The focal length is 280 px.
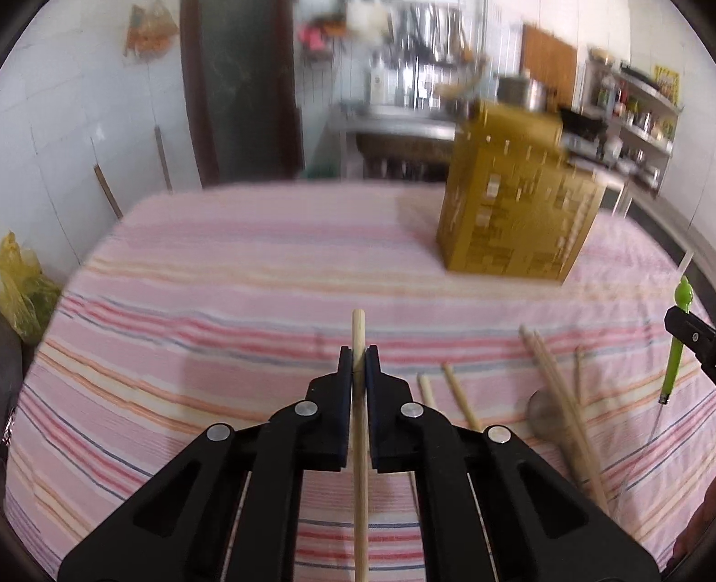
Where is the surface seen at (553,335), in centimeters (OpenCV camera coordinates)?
(17.3, 4.1, 20.5)

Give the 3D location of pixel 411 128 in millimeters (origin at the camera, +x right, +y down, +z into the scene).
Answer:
(176, -537, 808)

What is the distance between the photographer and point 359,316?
0.457ft

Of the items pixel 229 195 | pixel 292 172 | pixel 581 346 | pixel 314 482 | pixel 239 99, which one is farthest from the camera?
pixel 292 172

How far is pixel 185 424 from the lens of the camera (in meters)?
0.15

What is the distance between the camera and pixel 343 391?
84 millimetres

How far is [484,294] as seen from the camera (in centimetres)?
24.3

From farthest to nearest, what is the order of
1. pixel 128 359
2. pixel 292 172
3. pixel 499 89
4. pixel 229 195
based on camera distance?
pixel 292 172 → pixel 499 89 → pixel 229 195 → pixel 128 359

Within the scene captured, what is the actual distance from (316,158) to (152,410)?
4.888 ft

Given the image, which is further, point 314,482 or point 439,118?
point 439,118

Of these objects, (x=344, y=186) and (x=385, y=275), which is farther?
(x=344, y=186)

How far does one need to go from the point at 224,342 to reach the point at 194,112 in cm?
161.5

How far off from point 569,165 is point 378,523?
0.37 meters

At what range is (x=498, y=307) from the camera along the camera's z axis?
9.09 inches

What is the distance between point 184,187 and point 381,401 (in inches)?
74.24

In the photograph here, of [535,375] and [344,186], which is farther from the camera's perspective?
[344,186]

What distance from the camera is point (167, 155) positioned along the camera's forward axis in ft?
4.15

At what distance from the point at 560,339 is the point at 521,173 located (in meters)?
0.15

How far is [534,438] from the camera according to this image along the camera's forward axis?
0.14 meters

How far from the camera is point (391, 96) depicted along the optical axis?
1.12 meters

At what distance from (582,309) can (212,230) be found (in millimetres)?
427

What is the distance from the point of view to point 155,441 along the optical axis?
133 mm

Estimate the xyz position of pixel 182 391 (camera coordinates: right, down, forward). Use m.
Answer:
(-0.125, 0.072, 0.163)
